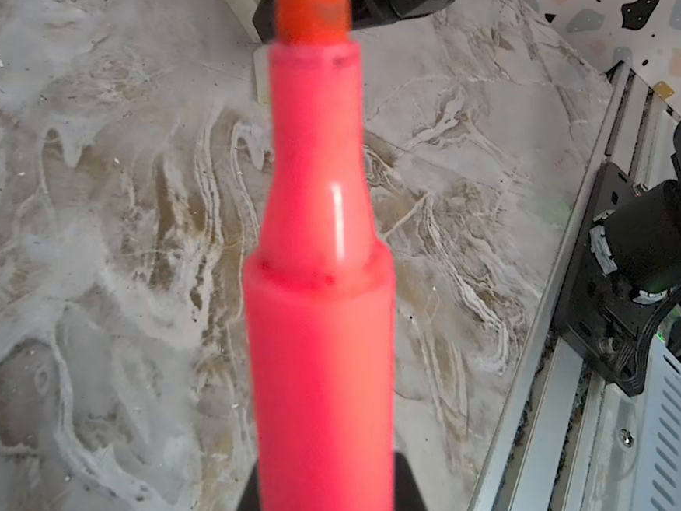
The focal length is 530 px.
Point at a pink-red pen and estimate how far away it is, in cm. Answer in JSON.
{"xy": [323, 304], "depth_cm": 4.9}
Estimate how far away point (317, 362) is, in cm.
5.1
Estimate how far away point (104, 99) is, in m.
0.269
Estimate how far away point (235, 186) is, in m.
0.280
